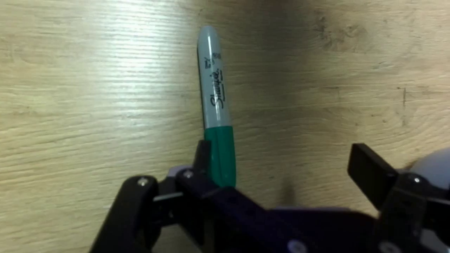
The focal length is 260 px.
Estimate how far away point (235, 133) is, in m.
0.23
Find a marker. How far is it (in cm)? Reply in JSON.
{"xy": [214, 97], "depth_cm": 21.1}
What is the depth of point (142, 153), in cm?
20.2
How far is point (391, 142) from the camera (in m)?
0.27
